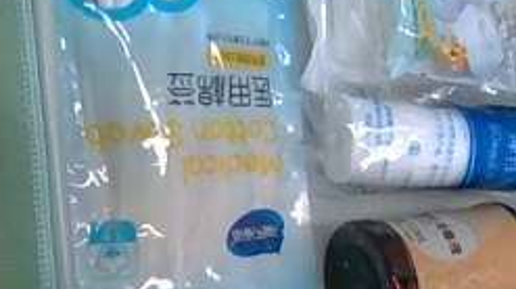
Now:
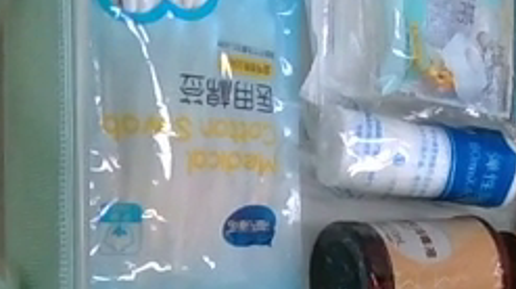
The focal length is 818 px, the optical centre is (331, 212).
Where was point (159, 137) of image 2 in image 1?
[152, 144]
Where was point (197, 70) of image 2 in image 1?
[185, 67]
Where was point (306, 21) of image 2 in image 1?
[301, 4]
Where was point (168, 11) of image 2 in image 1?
[148, 4]
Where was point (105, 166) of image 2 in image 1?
[91, 180]
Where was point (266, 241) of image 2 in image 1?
[274, 248]
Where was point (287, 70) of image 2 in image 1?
[284, 58]
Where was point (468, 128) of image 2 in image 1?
[486, 107]
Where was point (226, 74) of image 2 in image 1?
[218, 68]
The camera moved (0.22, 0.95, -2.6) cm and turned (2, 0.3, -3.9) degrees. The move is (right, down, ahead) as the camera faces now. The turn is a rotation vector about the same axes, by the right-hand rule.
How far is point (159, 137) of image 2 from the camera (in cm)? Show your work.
Match in image 1: (152, 144)
Lens distortion: small
With the camera's turn undone = (152, 144) rotated by (-2, -0.3, 3.9) degrees = (152, 160)
Shift in y = 160 − 137 = 23 px
Pixels from centre = 160 − 212 = -52 px
Depth = (focal length × move down − pixels from centre × move ahead) ÷ shift = (818 × 0.95 − (-52) × (-2.6)) ÷ 23 = (777.1 − 135.2) ÷ 23 = 641.9 ÷ 23 = 27.9 cm
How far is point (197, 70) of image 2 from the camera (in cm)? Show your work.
Match in image 1: (185, 67)
Lens distortion: small
With the camera's turn undone = (185, 67) rotated by (-2, -0.3, 3.9) degrees = (191, 86)
Shift in y = 86 − 70 = 16 px
Pixels from centre = 86 − 212 = -126 px
Depth = (focal length × move down − pixels from centre × move ahead) ÷ shift = (818 × 0.95 − (-126) × (-2.6)) ÷ 16 = (777.1 − 327.6) ÷ 16 = 449.5 ÷ 16 = 28.1 cm
